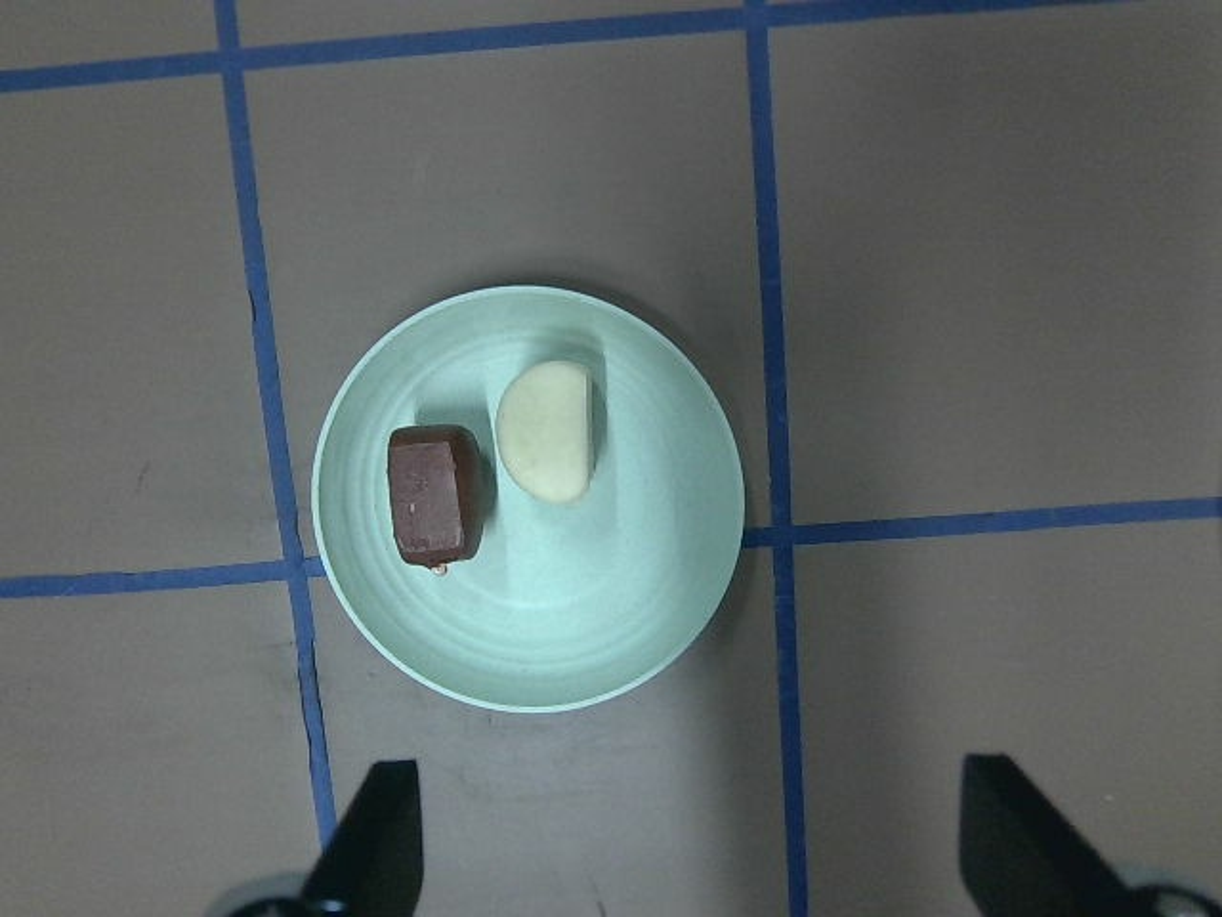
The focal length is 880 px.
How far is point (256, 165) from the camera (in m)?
0.415
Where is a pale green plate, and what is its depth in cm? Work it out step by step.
Pixel: (579, 600)
Endpoints: (314, 498), (743, 498)
Size in the image = 743 - 314 = 429 px
True size ≈ 19.9 cm
Depth = focal length * true size / size in the image = 880 * 19.9 / 429 = 40.8 cm
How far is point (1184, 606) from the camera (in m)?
0.434
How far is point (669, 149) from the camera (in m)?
0.409
